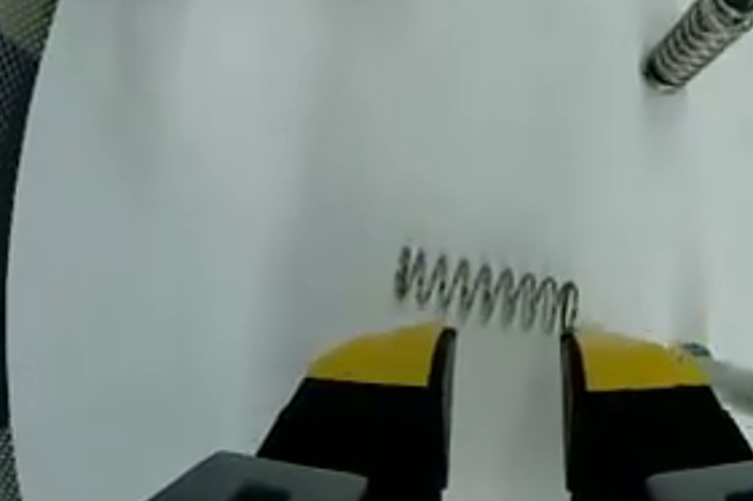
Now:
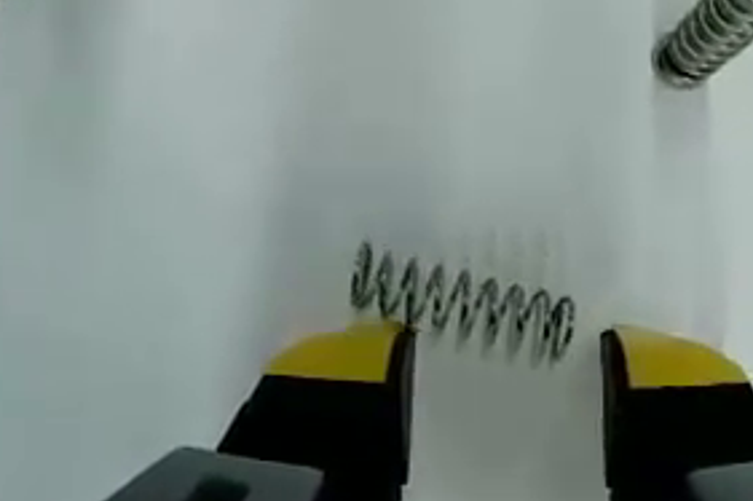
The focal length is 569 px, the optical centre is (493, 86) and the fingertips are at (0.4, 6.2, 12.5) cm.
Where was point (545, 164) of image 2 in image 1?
[548, 166]
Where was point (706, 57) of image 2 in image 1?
[683, 68]
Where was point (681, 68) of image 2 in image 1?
[664, 77]
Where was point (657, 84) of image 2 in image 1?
[644, 91]
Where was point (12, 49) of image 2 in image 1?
[66, 76]
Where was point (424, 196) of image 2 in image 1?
[433, 202]
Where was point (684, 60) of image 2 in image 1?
[666, 70]
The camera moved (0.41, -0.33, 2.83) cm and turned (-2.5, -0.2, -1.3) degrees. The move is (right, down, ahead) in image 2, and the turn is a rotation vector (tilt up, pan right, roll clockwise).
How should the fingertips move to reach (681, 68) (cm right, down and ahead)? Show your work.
In image 1: (664, 77)
Lens distortion: too large to triangulate
Depth by eye ≈ 14.2 cm
Right of the camera ≈ 4.9 cm
Down from the camera ≈ -0.5 cm
From the fingertips = (right, down, depth) - fingertips = (4.9, -0.5, 14.2) - (0.4, 6.2, 12.5) = (4.5, -6.7, 1.7) cm
Is that point where the fingertips would close? no
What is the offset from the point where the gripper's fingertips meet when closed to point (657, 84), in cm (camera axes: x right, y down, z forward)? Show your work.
In image 1: (644, 91)
Lens distortion: too large to triangulate
Depth by eye ≈ 14.8 cm
Right of the camera = (x - centre x) · depth / focal length = (657 - 493) · 14.8 / 569 = 4.3 cm
Down from the camera = (y - centre y) · depth / focal length = (84 - 86) · 14.8 / 569 = -0.1 cm
From the fingertips = (right, down, depth) - fingertips = (4.3, -0.1, 14.8) - (0.4, 6.2, 12.5) = (3.9, -6.3, 2.3) cm
Is that point where the fingertips would close? no
